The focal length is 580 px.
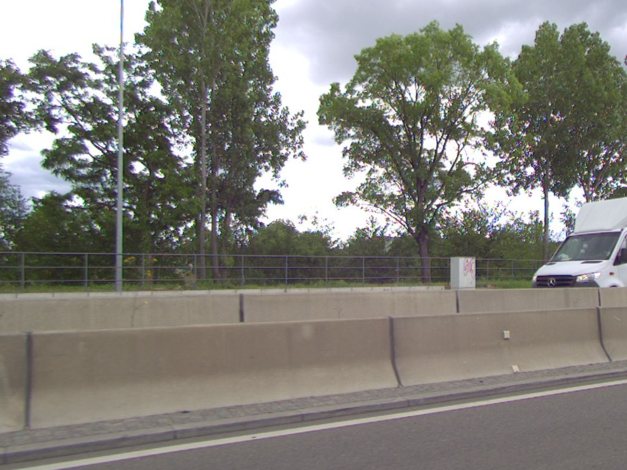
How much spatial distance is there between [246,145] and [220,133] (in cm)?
119

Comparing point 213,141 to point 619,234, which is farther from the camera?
point 213,141

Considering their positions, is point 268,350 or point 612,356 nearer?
point 268,350

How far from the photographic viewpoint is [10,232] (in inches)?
1091

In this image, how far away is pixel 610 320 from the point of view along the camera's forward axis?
8.05 meters

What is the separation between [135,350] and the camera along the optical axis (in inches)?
208

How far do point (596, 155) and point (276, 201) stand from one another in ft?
82.5

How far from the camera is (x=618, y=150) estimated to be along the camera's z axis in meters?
38.7

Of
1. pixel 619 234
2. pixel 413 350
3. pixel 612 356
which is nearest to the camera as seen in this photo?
pixel 413 350

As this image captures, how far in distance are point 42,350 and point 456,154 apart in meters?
36.6

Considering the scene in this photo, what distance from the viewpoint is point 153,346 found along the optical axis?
17.6ft

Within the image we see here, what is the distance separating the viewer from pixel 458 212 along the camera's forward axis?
40.3 metres

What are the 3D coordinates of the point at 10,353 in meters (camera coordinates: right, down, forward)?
(-2.41, 0.92, 4.90)

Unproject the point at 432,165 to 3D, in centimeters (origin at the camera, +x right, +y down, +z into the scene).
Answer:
(708, -390, 3380)

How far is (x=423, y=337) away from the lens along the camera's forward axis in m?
6.58

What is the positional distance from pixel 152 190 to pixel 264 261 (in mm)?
7442

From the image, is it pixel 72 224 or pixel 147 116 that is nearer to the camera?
pixel 147 116

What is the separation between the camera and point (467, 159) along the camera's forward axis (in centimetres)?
3561

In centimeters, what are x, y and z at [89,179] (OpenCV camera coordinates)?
(-1132, -266, 3098)

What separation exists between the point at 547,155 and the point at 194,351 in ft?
124

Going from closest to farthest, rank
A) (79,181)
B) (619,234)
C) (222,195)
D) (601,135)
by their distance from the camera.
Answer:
1. (619,234)
2. (222,195)
3. (79,181)
4. (601,135)

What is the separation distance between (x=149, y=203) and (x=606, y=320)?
73.5 feet

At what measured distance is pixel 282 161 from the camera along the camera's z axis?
31.1 meters
